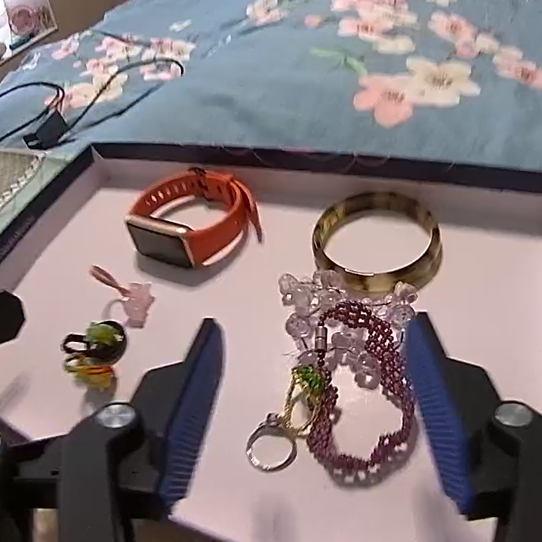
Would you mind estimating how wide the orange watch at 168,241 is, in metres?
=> It's about 0.068 m across.
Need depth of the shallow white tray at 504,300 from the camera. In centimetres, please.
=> That's 18.8 cm.
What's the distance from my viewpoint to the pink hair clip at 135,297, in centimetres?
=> 21.4 cm or so.
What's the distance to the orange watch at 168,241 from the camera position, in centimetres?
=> I'd estimate 22.0 cm.
